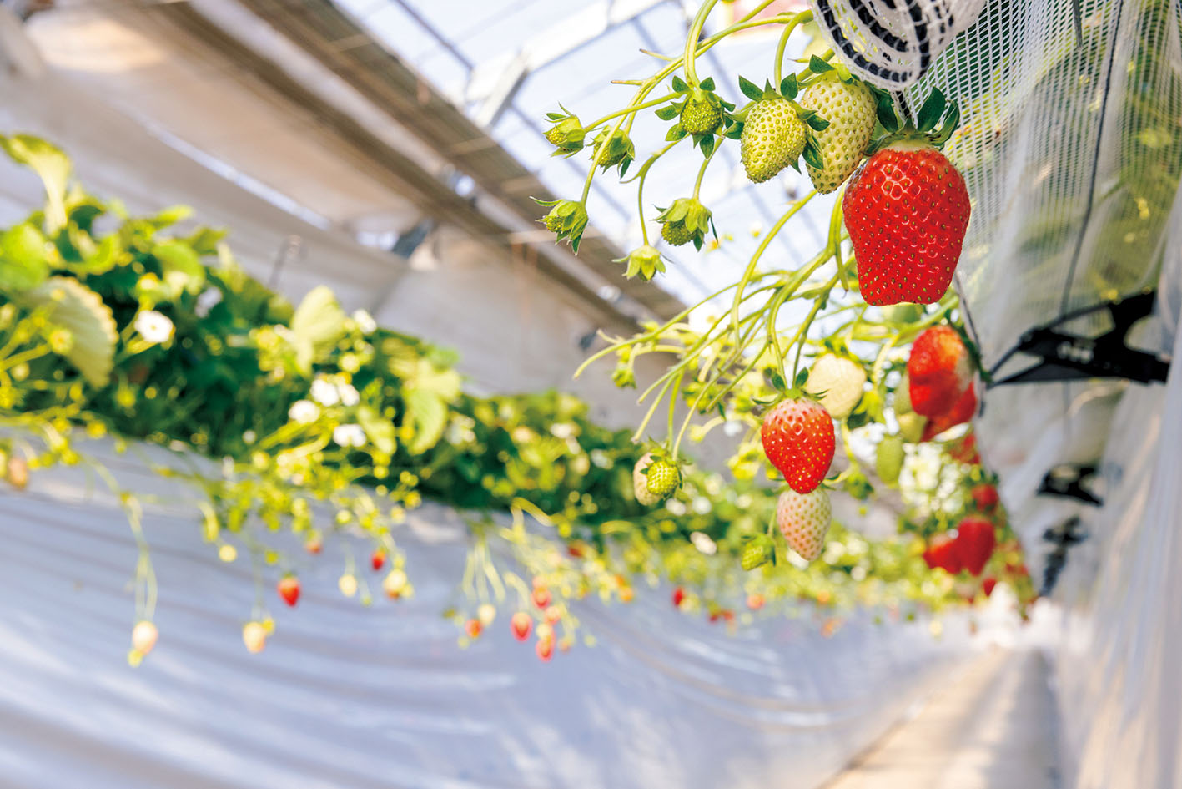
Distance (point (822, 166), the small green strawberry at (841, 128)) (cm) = 1.3
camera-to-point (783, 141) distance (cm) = 28.7
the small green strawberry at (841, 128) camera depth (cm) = 30.6
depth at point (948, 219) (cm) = 31.2
